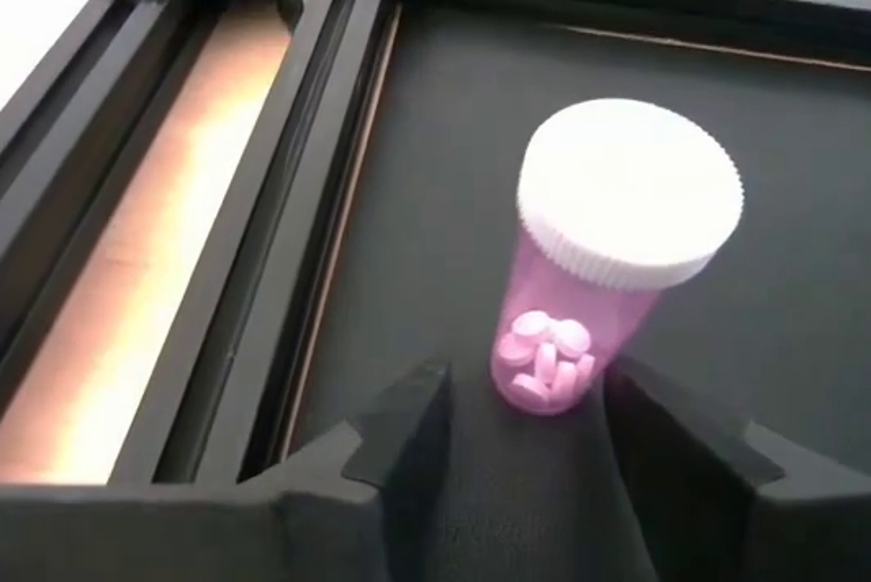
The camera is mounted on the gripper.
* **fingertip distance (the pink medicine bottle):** 5.5 centimeters
